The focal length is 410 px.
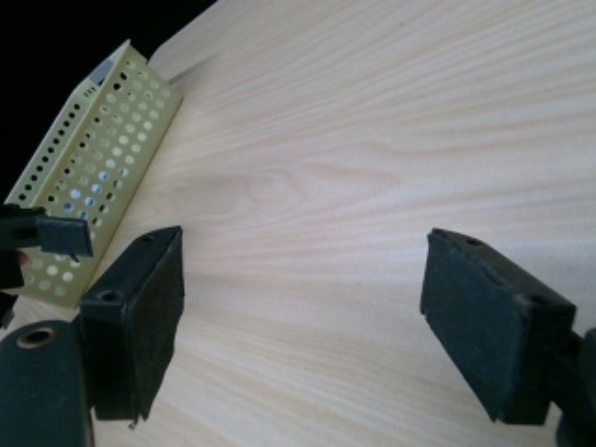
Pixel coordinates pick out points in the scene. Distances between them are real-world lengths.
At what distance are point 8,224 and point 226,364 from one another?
0.172 meters

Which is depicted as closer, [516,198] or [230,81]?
[516,198]

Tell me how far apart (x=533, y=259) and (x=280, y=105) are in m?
0.211

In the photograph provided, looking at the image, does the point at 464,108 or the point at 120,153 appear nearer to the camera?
the point at 464,108

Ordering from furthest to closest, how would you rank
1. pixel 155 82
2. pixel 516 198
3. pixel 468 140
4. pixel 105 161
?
pixel 155 82 > pixel 105 161 > pixel 468 140 > pixel 516 198

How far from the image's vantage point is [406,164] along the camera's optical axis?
19.2cm

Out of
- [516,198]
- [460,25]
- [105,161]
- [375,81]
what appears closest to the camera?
[516,198]

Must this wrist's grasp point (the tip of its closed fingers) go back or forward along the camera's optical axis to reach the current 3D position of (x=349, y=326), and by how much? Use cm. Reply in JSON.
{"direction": "forward", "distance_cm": 5.7}

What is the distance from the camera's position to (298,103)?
0.283m

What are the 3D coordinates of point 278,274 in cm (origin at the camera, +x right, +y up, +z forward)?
(-1.1, -2.7, 21.3)

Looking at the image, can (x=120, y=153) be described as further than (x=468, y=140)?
Yes

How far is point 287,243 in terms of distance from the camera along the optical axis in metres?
0.221

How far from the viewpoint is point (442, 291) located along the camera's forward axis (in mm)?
81

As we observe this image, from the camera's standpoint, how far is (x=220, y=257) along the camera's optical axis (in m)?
0.257

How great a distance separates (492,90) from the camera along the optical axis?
0.591 feet

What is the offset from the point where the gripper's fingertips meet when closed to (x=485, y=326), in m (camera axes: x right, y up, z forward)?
(0.030, -0.010, -0.047)

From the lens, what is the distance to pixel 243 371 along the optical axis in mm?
196

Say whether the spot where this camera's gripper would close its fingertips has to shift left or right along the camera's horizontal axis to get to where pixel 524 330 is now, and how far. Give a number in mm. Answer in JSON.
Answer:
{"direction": "right", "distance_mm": 31}

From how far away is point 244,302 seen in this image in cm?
22.0

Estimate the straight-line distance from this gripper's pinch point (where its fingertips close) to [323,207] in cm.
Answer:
10.5

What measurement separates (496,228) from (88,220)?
0.366m

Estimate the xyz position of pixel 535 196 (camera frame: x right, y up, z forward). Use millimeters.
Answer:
(81, 9, 146)

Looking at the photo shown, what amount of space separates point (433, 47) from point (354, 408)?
181 millimetres

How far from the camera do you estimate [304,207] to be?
22.5 cm

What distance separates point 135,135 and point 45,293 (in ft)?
0.601

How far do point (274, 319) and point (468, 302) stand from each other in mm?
139

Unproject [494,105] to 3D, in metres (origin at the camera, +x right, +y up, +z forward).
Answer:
(0.082, 0.050, 0.176)
